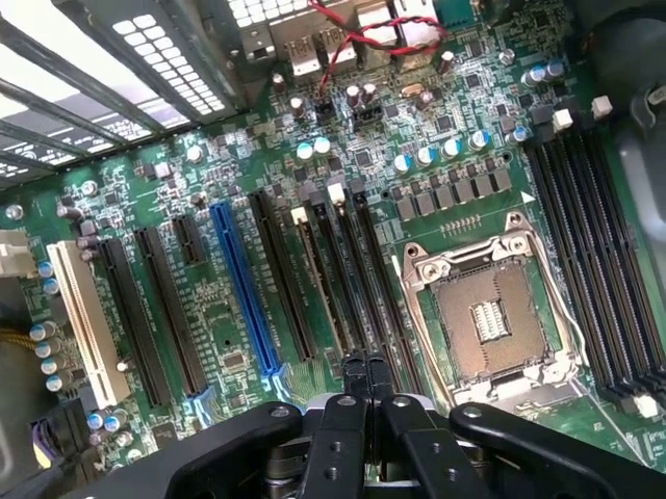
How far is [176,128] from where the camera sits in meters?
0.209

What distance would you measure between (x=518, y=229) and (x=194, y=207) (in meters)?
0.170

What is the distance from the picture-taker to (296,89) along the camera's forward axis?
21.3 centimetres

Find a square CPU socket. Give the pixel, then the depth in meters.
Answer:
(489, 322), 0.214 meters

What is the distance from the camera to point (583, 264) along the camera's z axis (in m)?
0.211

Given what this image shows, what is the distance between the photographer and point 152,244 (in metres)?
0.205

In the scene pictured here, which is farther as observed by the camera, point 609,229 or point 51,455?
point 609,229

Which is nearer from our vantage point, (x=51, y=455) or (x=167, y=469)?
(x=167, y=469)

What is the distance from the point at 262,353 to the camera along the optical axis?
0.206 m

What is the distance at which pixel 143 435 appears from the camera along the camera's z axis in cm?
21.7

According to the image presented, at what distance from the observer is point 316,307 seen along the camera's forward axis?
0.215 m

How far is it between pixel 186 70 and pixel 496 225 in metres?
0.163

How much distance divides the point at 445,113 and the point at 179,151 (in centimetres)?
14.1

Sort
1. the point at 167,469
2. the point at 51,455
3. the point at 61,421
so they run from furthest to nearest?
the point at 61,421 > the point at 51,455 > the point at 167,469

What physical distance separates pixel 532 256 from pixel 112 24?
0.675 ft

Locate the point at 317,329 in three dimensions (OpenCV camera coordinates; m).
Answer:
(-0.008, 0.039, 0.216)

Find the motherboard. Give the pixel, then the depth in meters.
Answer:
(230,333), 0.216 meters

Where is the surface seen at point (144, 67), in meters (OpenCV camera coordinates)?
(-0.066, -0.066, 0.143)

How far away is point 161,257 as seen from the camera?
0.211 meters
